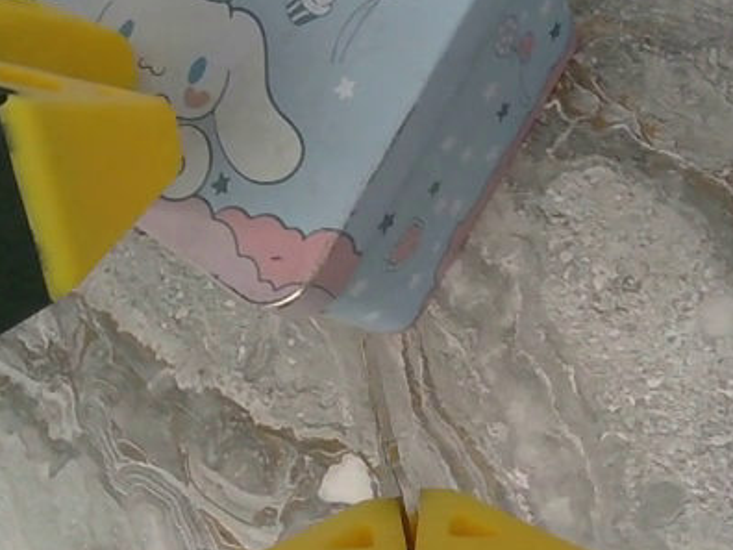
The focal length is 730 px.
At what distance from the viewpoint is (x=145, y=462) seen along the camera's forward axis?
0.914 ft

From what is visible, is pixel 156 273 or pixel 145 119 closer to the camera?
pixel 145 119

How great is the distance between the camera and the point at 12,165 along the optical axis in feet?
0.372

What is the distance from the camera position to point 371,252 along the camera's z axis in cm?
19.0

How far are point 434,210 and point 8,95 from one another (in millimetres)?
122

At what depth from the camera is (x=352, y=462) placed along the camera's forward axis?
241 millimetres

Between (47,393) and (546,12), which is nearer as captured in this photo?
(546,12)

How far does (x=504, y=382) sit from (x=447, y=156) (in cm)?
7.4

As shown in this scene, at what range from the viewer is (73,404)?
30.1 centimetres

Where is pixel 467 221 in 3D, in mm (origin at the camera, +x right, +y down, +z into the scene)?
(33, -17, 232)

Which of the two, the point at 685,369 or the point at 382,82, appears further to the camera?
the point at 685,369

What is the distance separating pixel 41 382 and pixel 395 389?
16.3 centimetres

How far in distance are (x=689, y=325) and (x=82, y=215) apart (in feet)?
0.535

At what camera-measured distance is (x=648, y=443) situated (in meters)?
0.202

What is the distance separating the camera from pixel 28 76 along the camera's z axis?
0.127m

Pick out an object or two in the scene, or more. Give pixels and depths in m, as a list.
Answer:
- key (384, 426): 0.239 m
- cartoon tin (306, 56): 0.187 m

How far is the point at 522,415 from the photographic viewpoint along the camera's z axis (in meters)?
0.219

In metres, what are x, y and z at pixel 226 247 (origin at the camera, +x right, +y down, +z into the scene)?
(-0.036, -0.007, 0.187)
